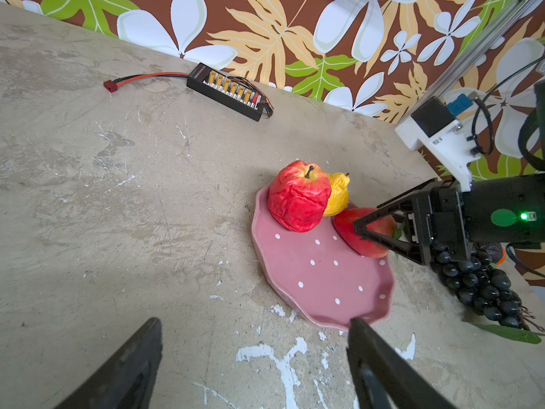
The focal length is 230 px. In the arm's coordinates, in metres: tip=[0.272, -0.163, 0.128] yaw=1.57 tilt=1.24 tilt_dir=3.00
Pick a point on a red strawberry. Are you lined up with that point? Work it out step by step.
Red strawberry: at (347, 224)
Spot straight below the gripper: (195, 375)
Error right in the image ~ 0.162 m
Error up in the image ~ 0.154 m
Image right, in the arm's axes = (cos(yaw), sin(yaw)) = (cos(1.57), sin(1.57)) = (0.001, 1.000)
Image up, in the arm's axes = (-sin(yaw), cos(yaw)) = (-1.000, 0.001)
Move = error right * image right + error up * image up = 0.162 * (0.001, 1.000) + 0.154 * (-1.000, 0.001) = (-0.154, 0.162) m
New position = tip + move = (0.272, -0.163) + (-0.154, 0.162) = (0.118, -0.001) m
Length of the move = sqrt((-0.154)**2 + 0.162**2) = 0.224 m
Lined up (within 0.02 m)? 0.224 >= 0.02, so no
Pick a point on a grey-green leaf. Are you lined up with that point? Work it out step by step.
Grey-green leaf: at (510, 333)
Spot straight below the gripper: (195, 375)
Error right in the image ~ 0.396 m
Error up in the image ~ 0.056 m
Image right, in the arm's axes = (cos(yaw), sin(yaw)) = (cos(1.57), sin(1.57)) = (0.001, 1.000)
Image up, in the arm's axes = (-sin(yaw), cos(yaw)) = (-1.000, 0.001)
Move = error right * image right + error up * image up = 0.396 * (0.001, 1.000) + 0.056 * (-1.000, 0.001) = (-0.056, 0.396) m
New position = tip + move = (0.272, -0.163) + (-0.056, 0.396) = (0.216, 0.233) m
Length of the move = sqrt((-0.056)**2 + 0.396**2) = 0.400 m
Lined up (within 0.02 m)? 0.400 >= 0.02, so no
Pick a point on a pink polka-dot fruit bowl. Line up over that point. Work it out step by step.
Pink polka-dot fruit bowl: at (319, 279)
Spot straight below the gripper: (195, 375)
Error right in the image ~ 0.121 m
Error up in the image ~ 0.087 m
Image right, in the arm's axes = (cos(yaw), sin(yaw)) = (cos(1.57), sin(1.57)) = (0.001, 1.000)
Image up, in the arm's axes = (-sin(yaw), cos(yaw)) = (-1.000, 0.001)
Move = error right * image right + error up * image up = 0.121 * (0.001, 1.000) + 0.087 * (-1.000, 0.001) = (-0.087, 0.121) m
New position = tip + move = (0.272, -0.163) + (-0.087, 0.121) = (0.185, -0.042) m
Length of the move = sqrt((-0.087)**2 + 0.121**2) = 0.149 m
Lined up to begin with (within 0.02 m)? 0.149 >= 0.02, so no
